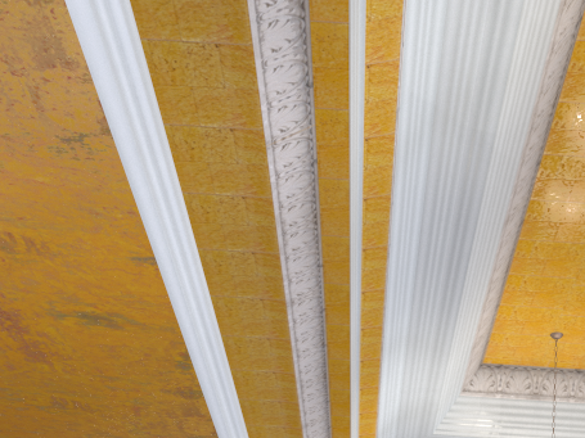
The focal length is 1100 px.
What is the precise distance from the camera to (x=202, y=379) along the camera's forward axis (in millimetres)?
4882

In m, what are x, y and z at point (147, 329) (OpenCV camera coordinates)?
(-0.57, 0.42, 4.45)

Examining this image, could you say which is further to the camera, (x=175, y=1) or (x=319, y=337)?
(x=319, y=337)

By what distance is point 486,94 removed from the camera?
504 centimetres

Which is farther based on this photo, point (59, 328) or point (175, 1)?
point (59, 328)

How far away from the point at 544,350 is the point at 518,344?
0.69 feet

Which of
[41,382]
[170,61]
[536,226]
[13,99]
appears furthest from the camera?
[536,226]

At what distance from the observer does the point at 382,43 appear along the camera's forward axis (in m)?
4.27

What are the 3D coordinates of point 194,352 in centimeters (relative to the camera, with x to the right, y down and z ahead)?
(-41, 53, 464)

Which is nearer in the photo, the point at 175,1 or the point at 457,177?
the point at 175,1

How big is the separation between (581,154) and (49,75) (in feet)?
12.3

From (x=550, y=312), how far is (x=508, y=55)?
332cm

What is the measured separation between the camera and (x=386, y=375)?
737 centimetres

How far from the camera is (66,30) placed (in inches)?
117

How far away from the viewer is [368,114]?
4612 millimetres

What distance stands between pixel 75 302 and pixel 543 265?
3.79 m

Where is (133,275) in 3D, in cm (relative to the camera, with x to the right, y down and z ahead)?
(-56, 20, 407)

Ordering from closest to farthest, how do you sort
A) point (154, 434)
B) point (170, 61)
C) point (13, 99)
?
point (13, 99)
point (170, 61)
point (154, 434)

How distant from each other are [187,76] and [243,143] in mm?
388

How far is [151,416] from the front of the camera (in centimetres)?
532

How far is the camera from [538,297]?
7596mm

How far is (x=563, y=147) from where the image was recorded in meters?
6.15

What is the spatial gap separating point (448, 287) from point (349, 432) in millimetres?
1274
